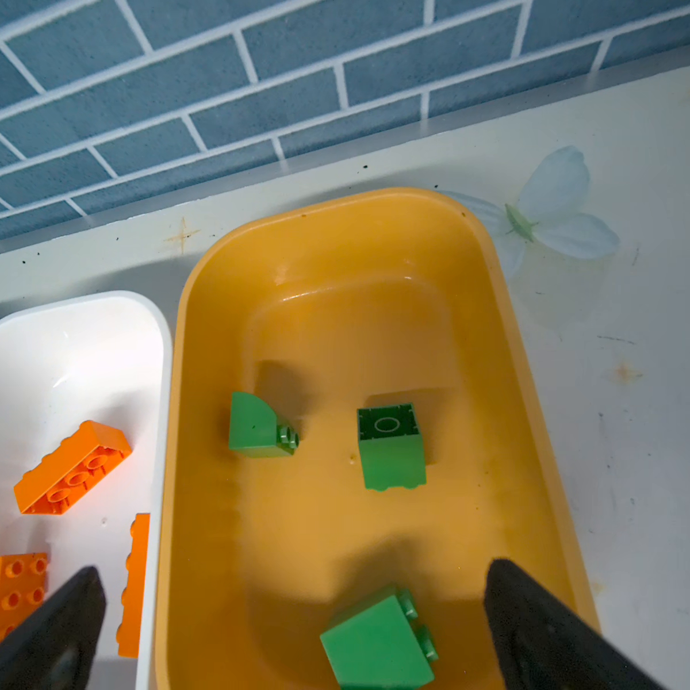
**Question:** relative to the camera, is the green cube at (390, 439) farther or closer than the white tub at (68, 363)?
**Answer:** closer

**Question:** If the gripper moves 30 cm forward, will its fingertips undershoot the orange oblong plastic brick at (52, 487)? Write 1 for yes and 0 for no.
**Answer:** 0

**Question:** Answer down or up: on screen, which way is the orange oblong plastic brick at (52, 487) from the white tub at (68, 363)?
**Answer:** down

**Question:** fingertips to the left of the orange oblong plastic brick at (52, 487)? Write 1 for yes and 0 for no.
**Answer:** 0

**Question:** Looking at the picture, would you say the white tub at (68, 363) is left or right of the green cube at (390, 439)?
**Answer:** left

